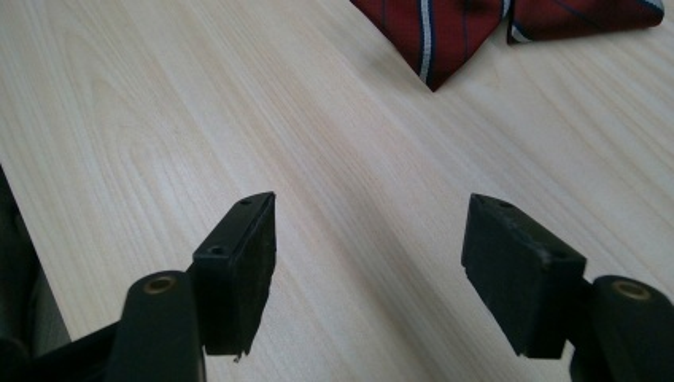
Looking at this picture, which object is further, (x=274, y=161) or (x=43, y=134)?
(x=43, y=134)

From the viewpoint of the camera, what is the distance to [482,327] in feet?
0.468

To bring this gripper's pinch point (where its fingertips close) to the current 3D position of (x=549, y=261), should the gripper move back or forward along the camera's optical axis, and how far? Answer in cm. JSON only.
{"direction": "back", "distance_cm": 4.7}

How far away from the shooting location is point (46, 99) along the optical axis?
0.661 ft

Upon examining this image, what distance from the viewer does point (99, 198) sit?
0.594ft

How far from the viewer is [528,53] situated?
0.167 metres

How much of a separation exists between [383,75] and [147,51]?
0.138 m

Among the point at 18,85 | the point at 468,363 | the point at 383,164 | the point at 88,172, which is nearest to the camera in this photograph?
the point at 468,363

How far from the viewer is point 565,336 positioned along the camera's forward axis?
0.226 feet

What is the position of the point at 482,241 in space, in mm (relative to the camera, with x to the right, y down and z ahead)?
(38, 13, 90)

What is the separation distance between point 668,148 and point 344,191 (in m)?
0.143

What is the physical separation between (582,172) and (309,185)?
123 mm

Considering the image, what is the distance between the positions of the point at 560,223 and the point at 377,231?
0.078 metres

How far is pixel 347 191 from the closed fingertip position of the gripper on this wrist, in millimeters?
52

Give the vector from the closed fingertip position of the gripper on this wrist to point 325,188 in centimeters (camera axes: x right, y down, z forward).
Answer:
(-1.4, -0.8, 5.3)

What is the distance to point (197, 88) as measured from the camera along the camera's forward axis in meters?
0.188

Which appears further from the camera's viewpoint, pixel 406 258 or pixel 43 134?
pixel 43 134

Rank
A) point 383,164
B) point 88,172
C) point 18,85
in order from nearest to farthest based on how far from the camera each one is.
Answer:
point 383,164
point 88,172
point 18,85

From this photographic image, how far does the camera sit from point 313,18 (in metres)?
0.189

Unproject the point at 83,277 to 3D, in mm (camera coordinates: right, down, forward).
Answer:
(-127, 44, 172)

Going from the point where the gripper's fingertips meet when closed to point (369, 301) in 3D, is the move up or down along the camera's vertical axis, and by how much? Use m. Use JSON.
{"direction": "down", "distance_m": 0.042}

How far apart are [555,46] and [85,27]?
10.47 inches

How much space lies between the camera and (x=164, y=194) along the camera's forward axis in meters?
0.176

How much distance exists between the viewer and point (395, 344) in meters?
0.145

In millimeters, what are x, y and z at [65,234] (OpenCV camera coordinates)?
(-141, 23, 179)

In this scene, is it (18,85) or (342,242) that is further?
(18,85)

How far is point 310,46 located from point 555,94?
12.3cm
